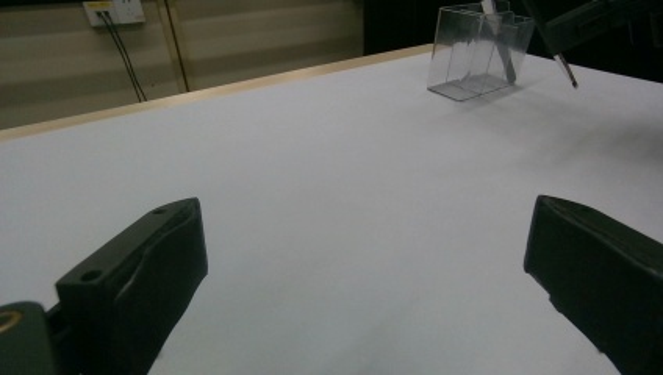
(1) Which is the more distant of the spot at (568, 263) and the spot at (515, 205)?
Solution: the spot at (515, 205)
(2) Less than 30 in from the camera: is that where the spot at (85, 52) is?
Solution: Nope
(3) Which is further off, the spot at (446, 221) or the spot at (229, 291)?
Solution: Looks like the spot at (446, 221).
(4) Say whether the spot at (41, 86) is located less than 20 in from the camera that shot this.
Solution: Nope
